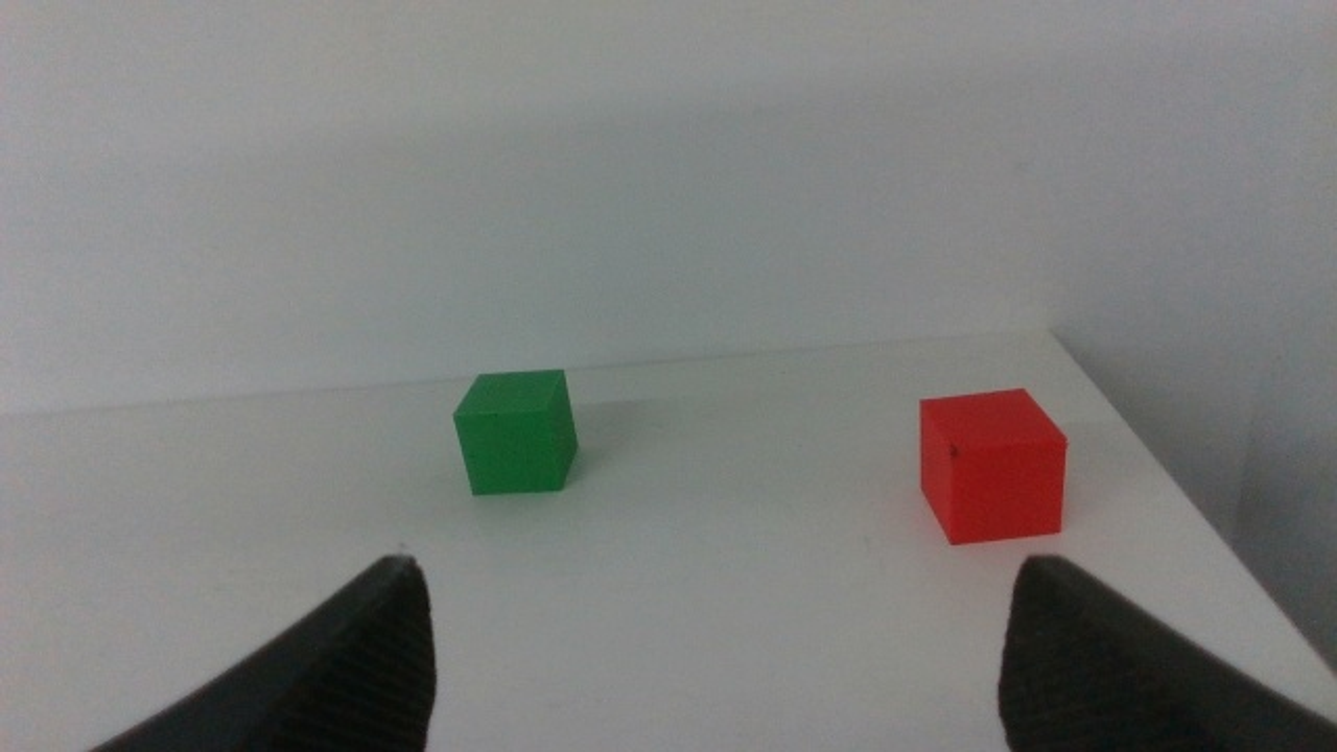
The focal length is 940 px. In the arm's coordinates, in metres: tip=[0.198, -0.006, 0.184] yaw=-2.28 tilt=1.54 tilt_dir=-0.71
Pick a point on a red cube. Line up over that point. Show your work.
Red cube: at (991, 439)
Where the gripper would land: below the image
Error right in the image ≈ 0.123 m
Error up in the image ≈ 0.278 m
Image right, in the arm's axes = (cos(yaw), sin(yaw)) = (cos(-2.28), sin(-2.28)) = (-0.651, -0.759)
Image up, in the arm's axes = (-sin(yaw), cos(yaw)) = (0.759, -0.651)
Move = error right · image right + error up · image up = 0.123 · (-0.651, -0.759) + 0.278 · (0.759, -0.651) = (0.131, -0.274) m
New position = tip + move = (0.198, -0.006) + (0.131, -0.274) = (0.329, -0.280) m
Length of the move = √(0.131² + (-0.274)²) = 0.304 m
Already lined up (within 0.02 m)? 0.304 ≥ 0.02, so no
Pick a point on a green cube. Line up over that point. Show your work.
Green cube: at (512, 414)
Where the gripper would land: below the image
Error right in the image ≈ -0.102 m
Error up in the image ≈ 0.357 m
Image right, in the arm's axes = (cos(yaw), sin(yaw)) = (cos(-2.28), sin(-2.28)) = (-0.651, -0.759)
Image up, in the arm's axes = (-sin(yaw), cos(yaw)) = (0.759, -0.651)
Move = error right · image right + error up · image up = -0.102 · (-0.651, -0.759) + 0.357 · (0.759, -0.651) = (0.337, -0.155) m
New position = tip + move = (0.198, -0.006) + (0.337, -0.155) = (0.535, -0.161) m
Length of the move = √(0.337² + (-0.155)²) = 0.371 m
Already lined up (within 0.02 m)? 0.371 ≥ 0.02, so no
